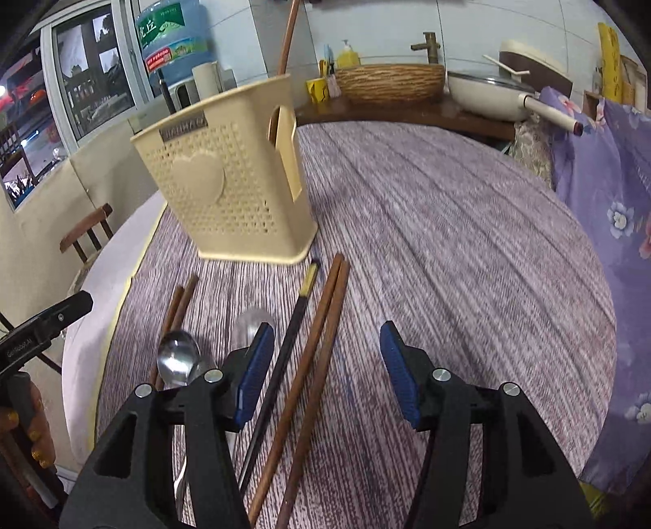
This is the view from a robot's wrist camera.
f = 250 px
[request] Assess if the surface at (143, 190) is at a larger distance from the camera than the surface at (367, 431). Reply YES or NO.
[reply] YES
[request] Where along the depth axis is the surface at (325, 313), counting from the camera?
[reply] 18.1 cm
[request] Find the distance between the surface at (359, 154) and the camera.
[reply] 38.0 cm
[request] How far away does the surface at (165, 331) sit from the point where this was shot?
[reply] 18.8 cm
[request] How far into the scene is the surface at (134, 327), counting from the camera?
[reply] 19.9 cm
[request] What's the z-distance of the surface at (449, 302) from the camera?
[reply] 16.8 cm
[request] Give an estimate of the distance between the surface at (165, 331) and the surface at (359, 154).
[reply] 36.6 cm
